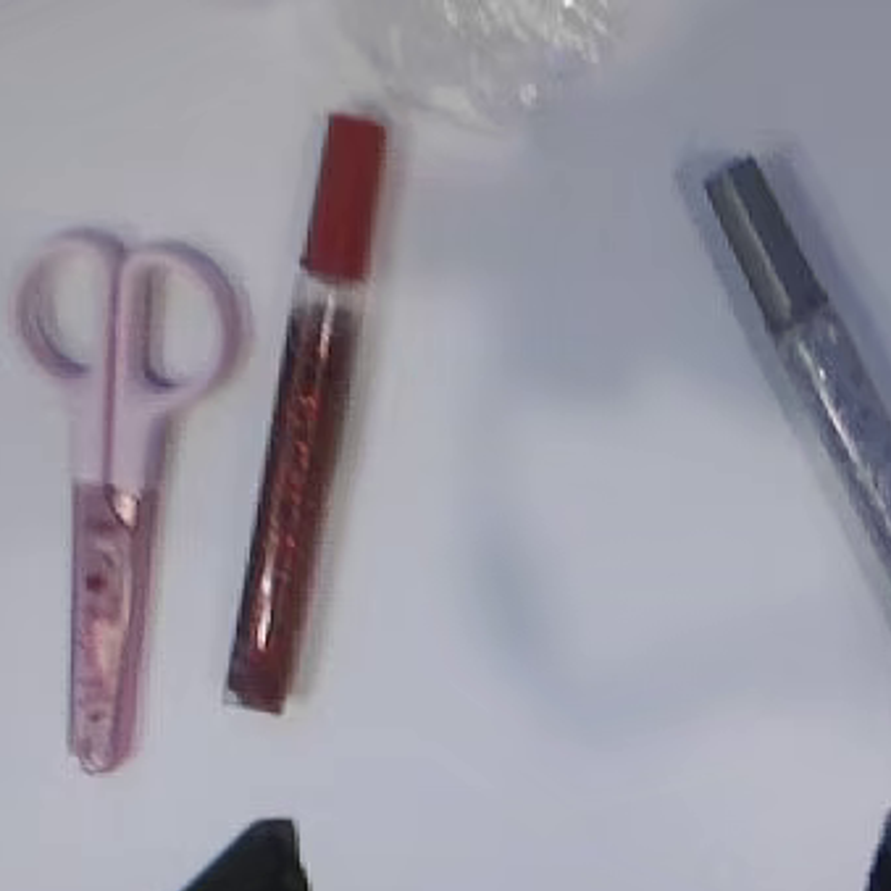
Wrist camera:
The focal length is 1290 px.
Prompt: Lateral offset direction of the pink scissors relative to the TCP: left or right?
A: right
B: left
Response: B: left

Prompt: Lateral offset direction of the silver glue pen relative to the TCP: left or right?
A: left
B: right
Response: B: right

Prompt: distance camera the pink scissors
A: 293 millimeters
B: 150 millimeters
Response: A: 293 millimeters

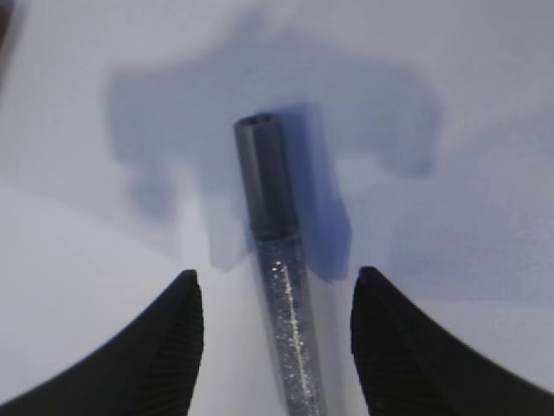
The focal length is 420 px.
Prompt: distance camera the silver glitter glue pen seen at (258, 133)
A: 51 millimeters
B: 106 millimeters
C: 24 millimeters
D: 222 millimeters
Response: B: 106 millimeters

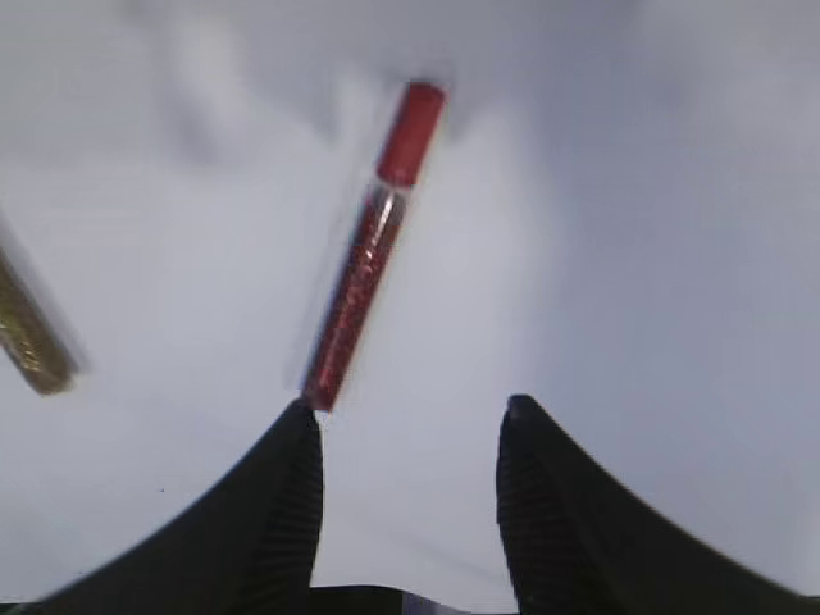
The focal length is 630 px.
Prompt: distance camera the red glitter glue tube seen at (379, 218)
A: 49 millimeters
B: 24 millimeters
C: 102 millimeters
D: 210 millimeters
Response: D: 210 millimeters

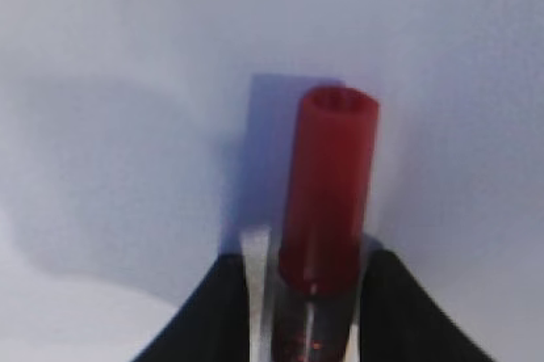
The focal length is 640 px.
Prompt: distance camera the red glitter glue tube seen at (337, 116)
A: 93 millimeters
B: 201 millimeters
C: 436 millimeters
D: 945 millimeters
Response: A: 93 millimeters

